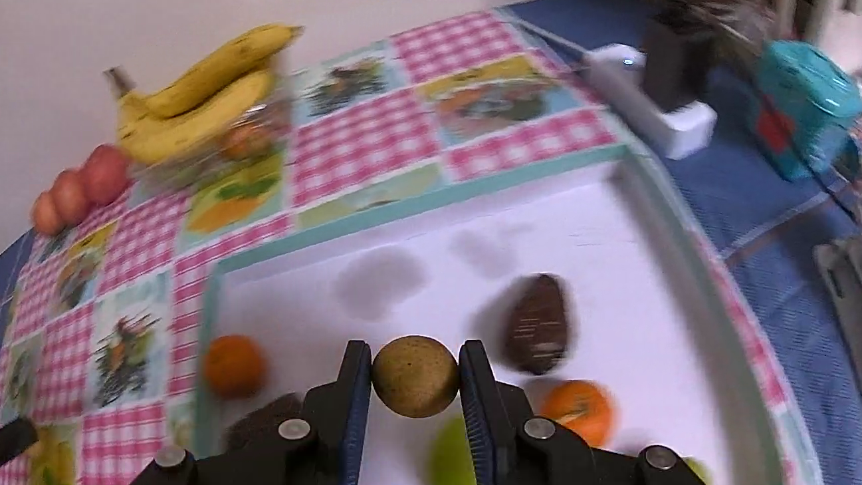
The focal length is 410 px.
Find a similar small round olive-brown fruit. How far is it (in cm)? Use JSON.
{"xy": [413, 371], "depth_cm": 10.8}
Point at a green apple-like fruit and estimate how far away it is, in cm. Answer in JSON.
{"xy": [450, 470], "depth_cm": 15.3}
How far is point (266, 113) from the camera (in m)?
0.34
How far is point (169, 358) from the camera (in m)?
0.27
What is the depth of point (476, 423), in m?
0.09
